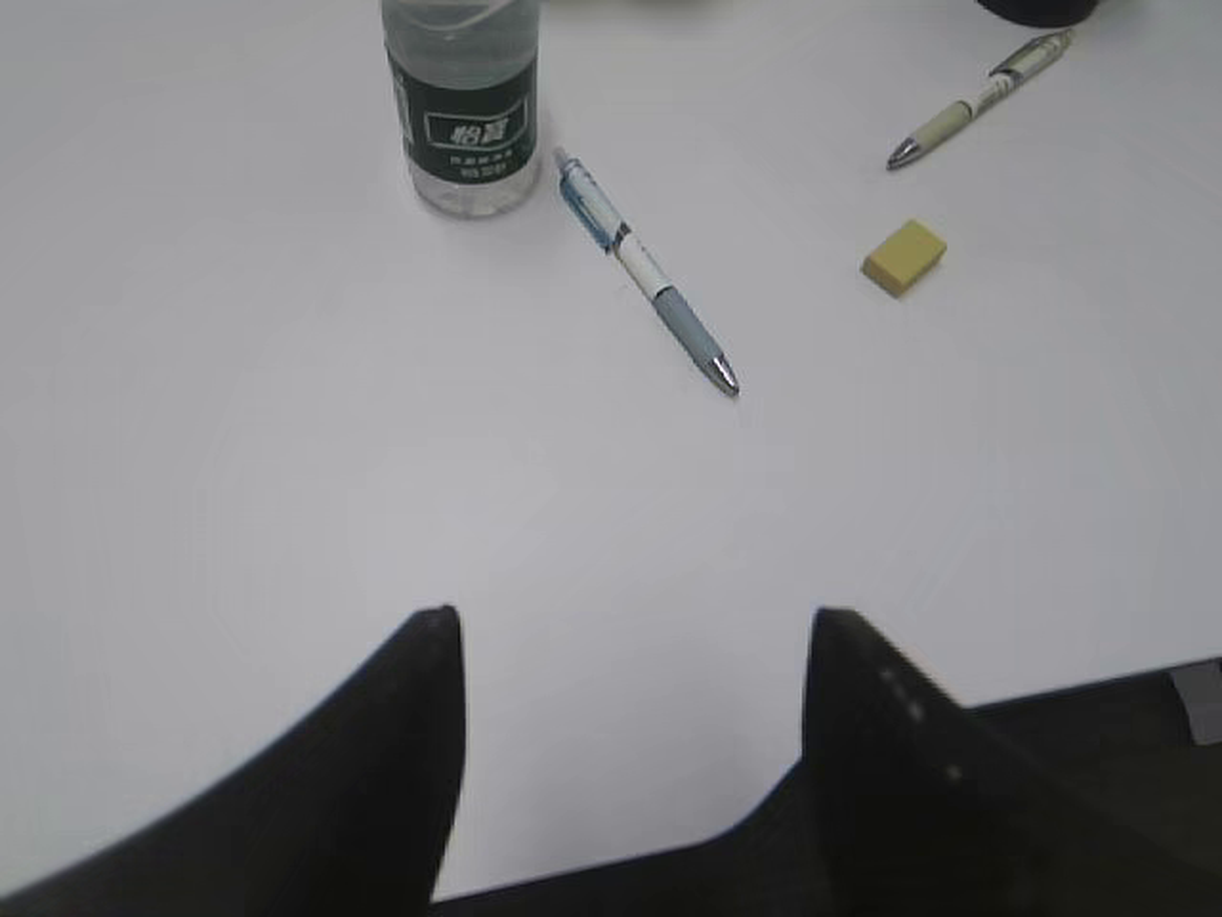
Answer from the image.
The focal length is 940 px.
the yellow eraser at <913, 249> max extent:
34 mm
required jaw opening for the yellow eraser at <913, 249>:
23 mm
the bottle at <464, 56>–the pen at <583, 195> distance:
101 mm
